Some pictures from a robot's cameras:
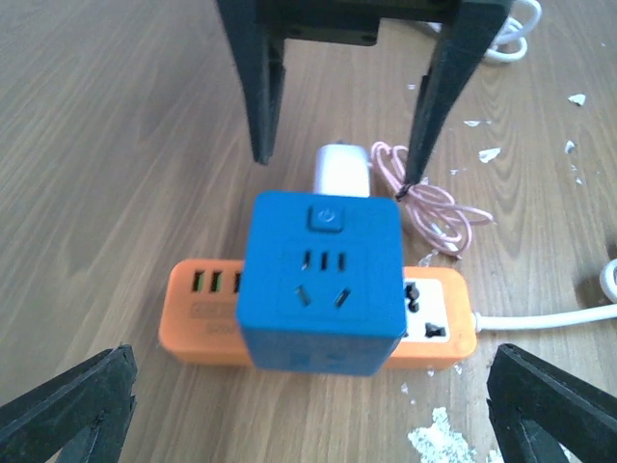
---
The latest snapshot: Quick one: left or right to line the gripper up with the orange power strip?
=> left
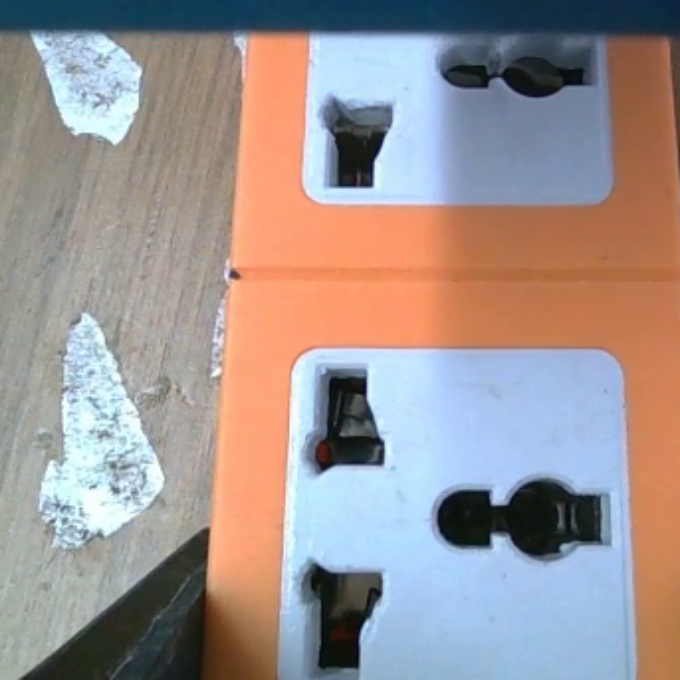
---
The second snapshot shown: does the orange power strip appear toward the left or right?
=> right
